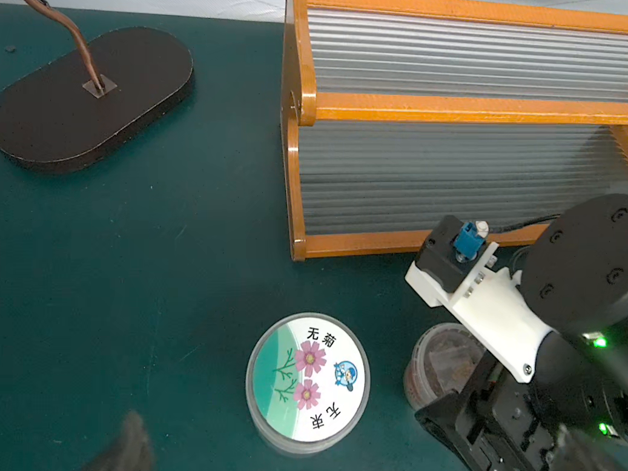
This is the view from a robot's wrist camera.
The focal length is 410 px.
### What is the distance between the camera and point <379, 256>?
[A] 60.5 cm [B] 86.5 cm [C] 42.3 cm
C

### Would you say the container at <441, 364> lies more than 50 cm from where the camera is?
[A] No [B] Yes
A

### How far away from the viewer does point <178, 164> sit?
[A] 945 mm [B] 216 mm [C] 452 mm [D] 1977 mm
C

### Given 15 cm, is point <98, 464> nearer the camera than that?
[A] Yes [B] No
A

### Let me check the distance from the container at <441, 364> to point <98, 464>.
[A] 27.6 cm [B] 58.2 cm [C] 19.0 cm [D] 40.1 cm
A

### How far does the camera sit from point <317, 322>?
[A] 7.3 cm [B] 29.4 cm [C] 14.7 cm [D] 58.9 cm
B

